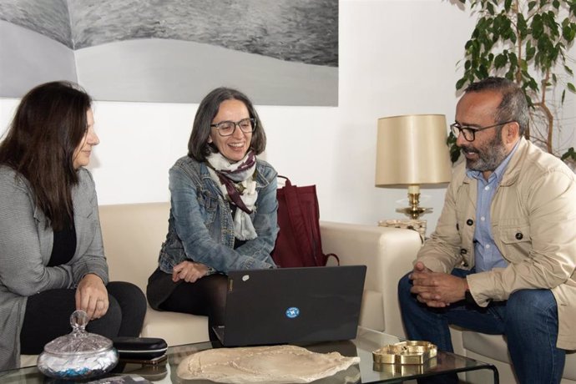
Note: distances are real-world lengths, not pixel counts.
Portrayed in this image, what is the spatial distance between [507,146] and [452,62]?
1625 millimetres

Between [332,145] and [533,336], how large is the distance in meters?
1.77

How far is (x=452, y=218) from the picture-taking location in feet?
8.93

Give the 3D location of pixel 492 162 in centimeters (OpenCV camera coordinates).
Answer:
(69, -10, 253)

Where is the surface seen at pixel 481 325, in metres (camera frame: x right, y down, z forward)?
(0.64, 0.44, 2.49)

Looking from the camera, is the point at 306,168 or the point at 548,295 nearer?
the point at 548,295

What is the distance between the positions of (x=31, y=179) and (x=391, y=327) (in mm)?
1431

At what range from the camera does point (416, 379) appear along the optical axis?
183cm

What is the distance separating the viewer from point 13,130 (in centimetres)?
230

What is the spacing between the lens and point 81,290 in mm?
2234

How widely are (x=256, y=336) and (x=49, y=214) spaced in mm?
785

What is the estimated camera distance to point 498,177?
2545 mm

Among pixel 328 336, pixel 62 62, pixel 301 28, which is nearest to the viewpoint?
pixel 328 336

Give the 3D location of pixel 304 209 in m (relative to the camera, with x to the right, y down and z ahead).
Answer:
(0.07, 0.07, 3.09)

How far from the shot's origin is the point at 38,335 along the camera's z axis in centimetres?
220

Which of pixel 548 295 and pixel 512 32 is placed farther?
pixel 512 32

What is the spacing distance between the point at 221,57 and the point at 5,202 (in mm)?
1434

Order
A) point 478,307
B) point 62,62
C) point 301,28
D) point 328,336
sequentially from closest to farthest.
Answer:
1. point 328,336
2. point 478,307
3. point 62,62
4. point 301,28

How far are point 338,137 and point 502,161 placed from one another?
1369mm

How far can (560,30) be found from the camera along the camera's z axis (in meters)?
3.98

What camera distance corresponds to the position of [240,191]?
2783 millimetres

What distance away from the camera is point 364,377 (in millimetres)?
1789

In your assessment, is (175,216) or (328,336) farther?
(175,216)
